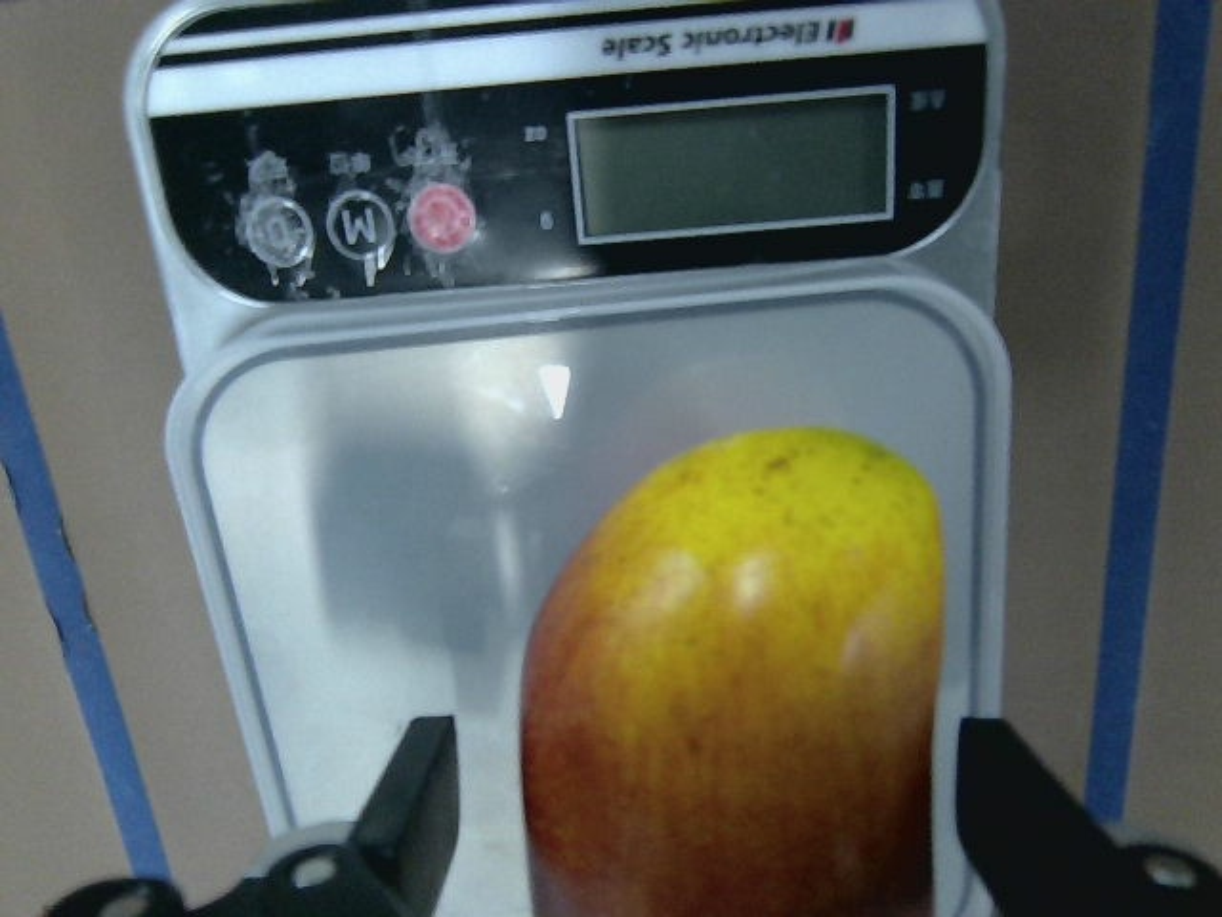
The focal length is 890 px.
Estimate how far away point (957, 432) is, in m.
0.180
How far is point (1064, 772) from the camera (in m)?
0.229
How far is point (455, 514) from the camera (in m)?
0.182
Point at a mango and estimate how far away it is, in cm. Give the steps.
Location: (745, 669)
Edge pixels: (526, 671), (940, 671)
Apparent span = 940 - 526 = 414 px
Physical span: about 6.3 cm
Distance from the camera = focal length * physical span / apparent span = 890 * 6.3 / 414 = 13.5 cm
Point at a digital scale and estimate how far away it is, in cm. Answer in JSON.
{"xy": [365, 575], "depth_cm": 18.5}
